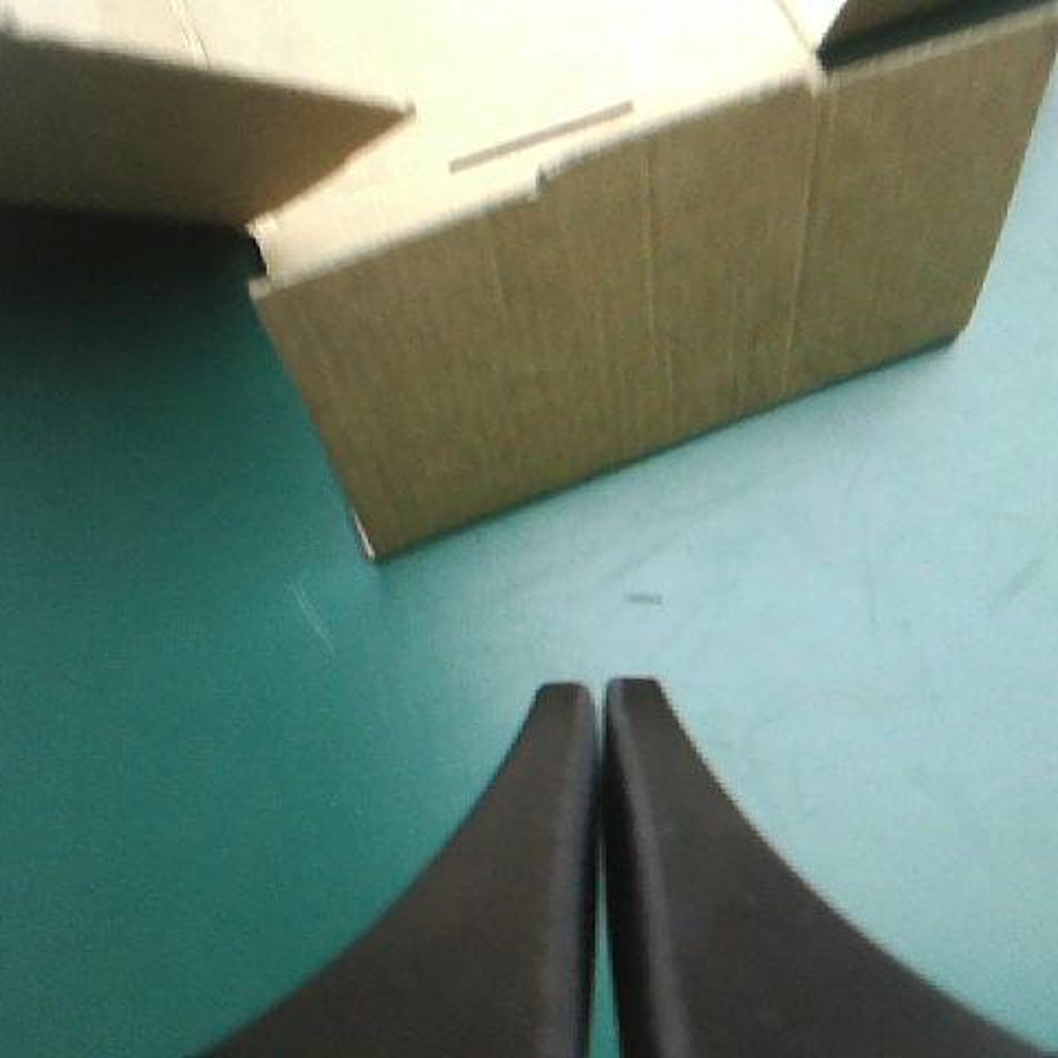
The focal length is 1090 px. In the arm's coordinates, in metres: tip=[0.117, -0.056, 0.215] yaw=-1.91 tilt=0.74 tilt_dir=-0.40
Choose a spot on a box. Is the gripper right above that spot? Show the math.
Box: pixel (642, 221)
Spot straight below the gripper: (575, 837)
Gap right in the image ≈ 0.014 m
Gap up in the image ≈ 0.112 m
Image right, in the arm's axes = (cos(yaw), sin(yaw)) = (cos(-1.91), sin(-1.91)) = (-0.333, -0.943)
Image up, in the arm's axes = (-sin(yaw), cos(yaw)) = (0.943, -0.333)
Move = gap right × image right + gap up × image up = 0.014 × (-0.333, -0.943) + 0.112 × (0.943, -0.333) = (0.101, -0.050) m
New position = tip + move = (0.117, -0.056) + (0.101, -0.050) = (0.218, -0.106) m
Length of the move = √(0.101² + (-0.050)²) = 0.113 m
Lined up (within 0.02 m)? 0.113 ≥ 0.02, so no
